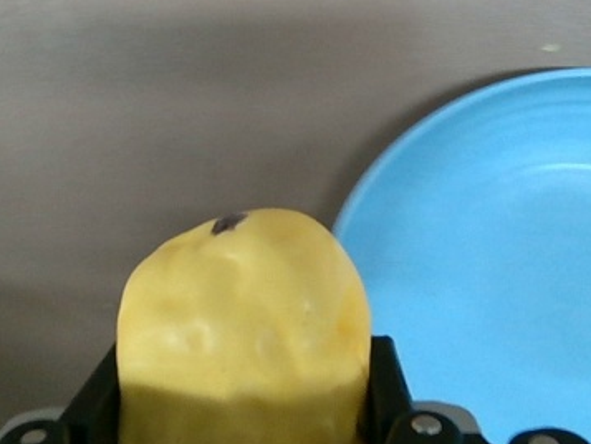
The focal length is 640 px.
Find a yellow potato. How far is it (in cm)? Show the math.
Pixel: (244, 322)
Opposite edges: (118, 369), (366, 369)
Size in pixels = 366 - 118 = 248 px
True size ≈ 5.2 cm
Distance from the camera = focal length * true size / size in pixels = 640 * 5.2 / 248 = 13.4 cm
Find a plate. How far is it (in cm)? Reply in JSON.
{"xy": [581, 247], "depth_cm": 25.5}
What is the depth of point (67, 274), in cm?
31.2
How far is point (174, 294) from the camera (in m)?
0.134
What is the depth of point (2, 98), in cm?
30.3
